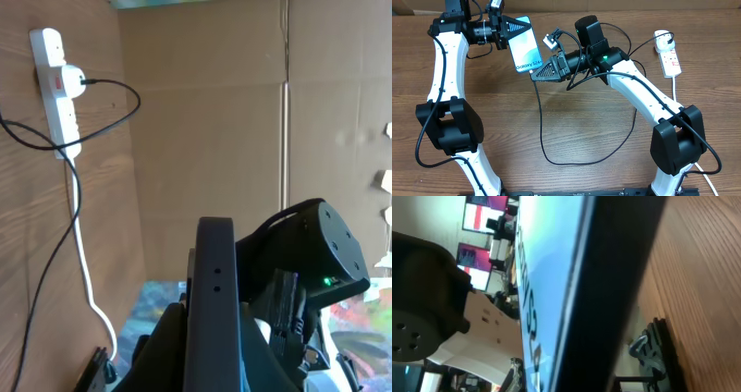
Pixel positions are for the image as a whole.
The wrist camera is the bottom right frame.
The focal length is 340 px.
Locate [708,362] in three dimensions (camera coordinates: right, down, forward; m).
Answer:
(0.182, 0.087, 0.448)

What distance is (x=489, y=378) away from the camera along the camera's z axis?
33.3 cm

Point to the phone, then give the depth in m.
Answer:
(601,261), 0.037 m

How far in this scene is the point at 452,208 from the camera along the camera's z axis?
11.528ft

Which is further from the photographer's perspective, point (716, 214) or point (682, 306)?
point (682, 306)

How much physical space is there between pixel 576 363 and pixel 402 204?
13.069ft

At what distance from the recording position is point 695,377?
18.46 inches

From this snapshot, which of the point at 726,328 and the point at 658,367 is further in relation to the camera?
the point at 658,367

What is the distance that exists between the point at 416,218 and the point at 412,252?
3.675m

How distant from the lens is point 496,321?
12.75 inches

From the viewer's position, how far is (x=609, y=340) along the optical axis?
4.2 centimetres

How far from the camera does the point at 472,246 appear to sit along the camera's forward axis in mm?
2916

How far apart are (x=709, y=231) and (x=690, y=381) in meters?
0.209

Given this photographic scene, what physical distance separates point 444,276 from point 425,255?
0.024 m

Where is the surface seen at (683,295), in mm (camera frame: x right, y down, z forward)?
(177, 1, 517)

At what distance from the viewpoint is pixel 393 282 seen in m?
0.250

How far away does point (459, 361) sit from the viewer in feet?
0.999

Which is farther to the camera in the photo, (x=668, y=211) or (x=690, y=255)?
(x=668, y=211)
